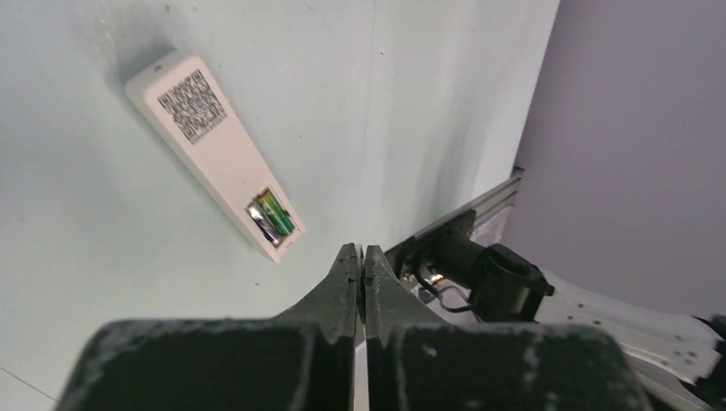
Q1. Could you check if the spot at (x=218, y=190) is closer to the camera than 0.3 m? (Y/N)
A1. Y

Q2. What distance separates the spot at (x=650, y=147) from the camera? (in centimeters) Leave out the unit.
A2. 60

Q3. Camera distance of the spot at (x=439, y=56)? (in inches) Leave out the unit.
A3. 15

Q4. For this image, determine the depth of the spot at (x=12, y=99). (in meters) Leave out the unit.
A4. 0.15

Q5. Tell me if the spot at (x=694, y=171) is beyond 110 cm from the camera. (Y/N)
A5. N

